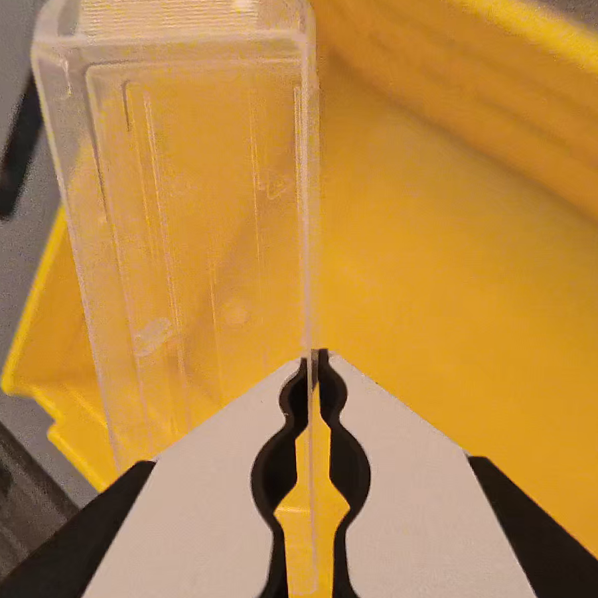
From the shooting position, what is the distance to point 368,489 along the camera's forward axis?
0.276 feet

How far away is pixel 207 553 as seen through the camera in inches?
2.84

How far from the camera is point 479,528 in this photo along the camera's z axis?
0.07m

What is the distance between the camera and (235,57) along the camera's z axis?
0.440 feet
